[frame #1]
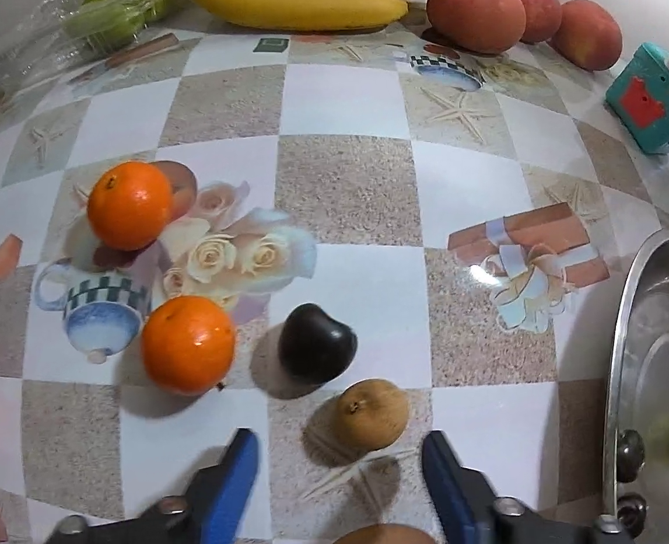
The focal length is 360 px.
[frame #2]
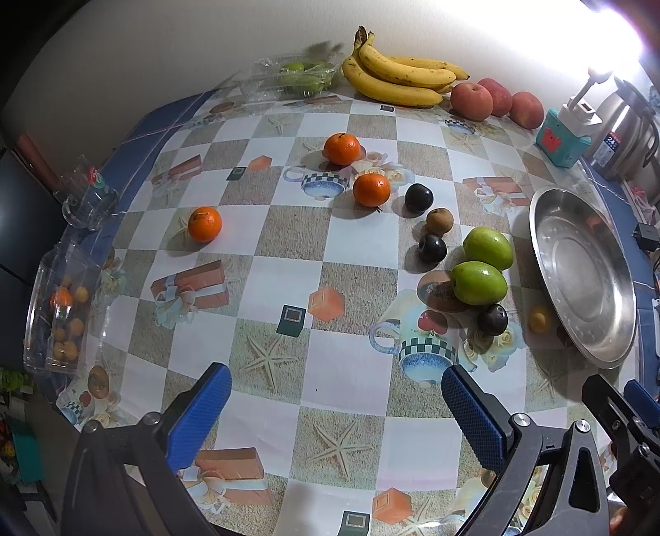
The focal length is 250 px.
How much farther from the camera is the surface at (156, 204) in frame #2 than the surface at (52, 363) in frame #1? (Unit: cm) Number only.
14.3
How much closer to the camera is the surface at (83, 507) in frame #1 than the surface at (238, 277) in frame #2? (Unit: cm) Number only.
11.7
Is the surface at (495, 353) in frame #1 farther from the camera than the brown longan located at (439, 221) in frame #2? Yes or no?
no
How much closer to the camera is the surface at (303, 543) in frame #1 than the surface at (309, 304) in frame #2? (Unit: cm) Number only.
9.9
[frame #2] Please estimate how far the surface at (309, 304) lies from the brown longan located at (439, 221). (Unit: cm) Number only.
13.7
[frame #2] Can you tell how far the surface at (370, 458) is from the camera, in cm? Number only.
16.0
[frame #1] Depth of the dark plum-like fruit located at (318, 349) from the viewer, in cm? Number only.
11.9
